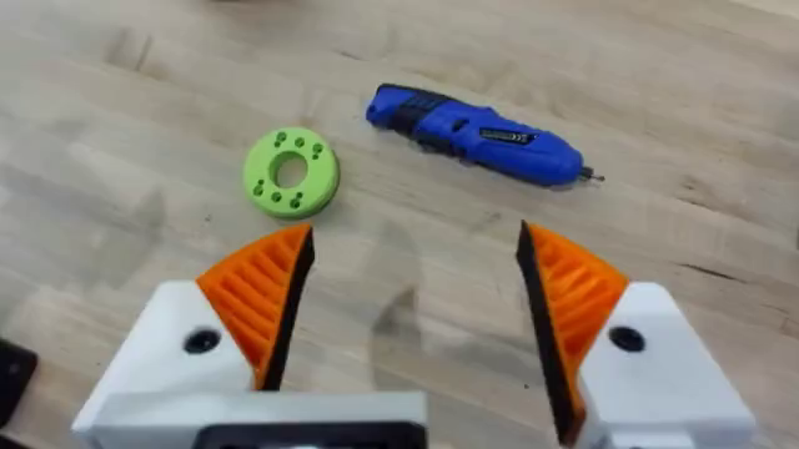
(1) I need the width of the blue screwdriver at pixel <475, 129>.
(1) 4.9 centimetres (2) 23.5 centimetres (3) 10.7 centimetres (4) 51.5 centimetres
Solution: (1)
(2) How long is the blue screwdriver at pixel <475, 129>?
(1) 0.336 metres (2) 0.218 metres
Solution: (2)
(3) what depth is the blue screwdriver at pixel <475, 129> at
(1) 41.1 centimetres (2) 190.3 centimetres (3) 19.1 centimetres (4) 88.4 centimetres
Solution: (1)
